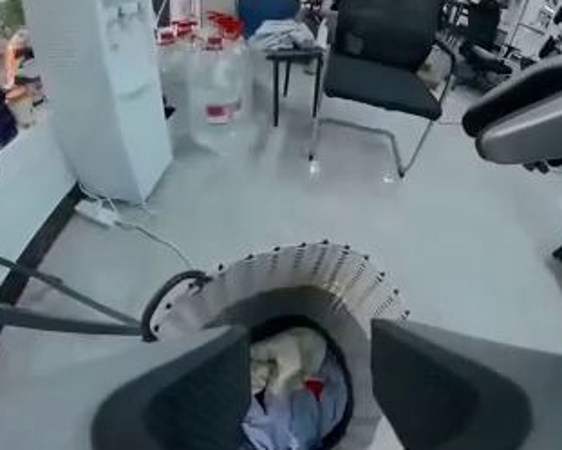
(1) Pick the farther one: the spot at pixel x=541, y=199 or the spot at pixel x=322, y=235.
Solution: The spot at pixel x=541, y=199
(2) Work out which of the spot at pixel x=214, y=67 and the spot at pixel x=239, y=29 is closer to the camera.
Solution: The spot at pixel x=214, y=67
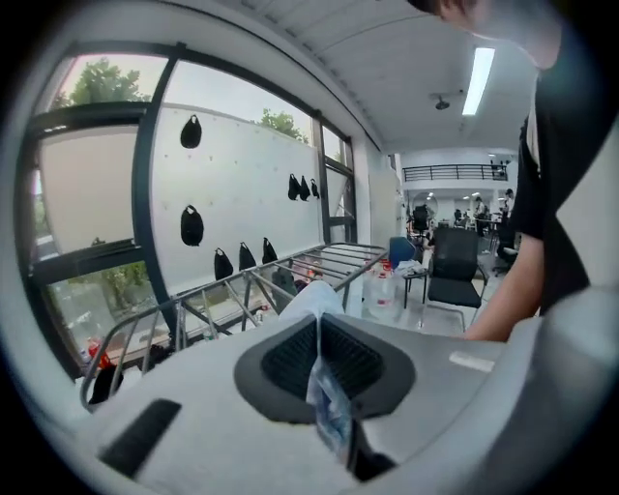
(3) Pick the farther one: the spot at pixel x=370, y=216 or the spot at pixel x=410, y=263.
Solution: The spot at pixel x=370, y=216
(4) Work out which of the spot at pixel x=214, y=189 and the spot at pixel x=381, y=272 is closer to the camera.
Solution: The spot at pixel x=214, y=189
